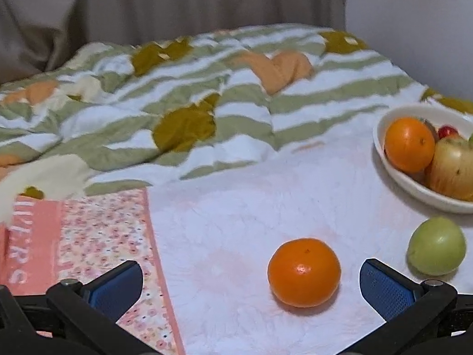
**Does the large orange at (x=305, y=270) measure less than 3 in from side to side?**
Yes.

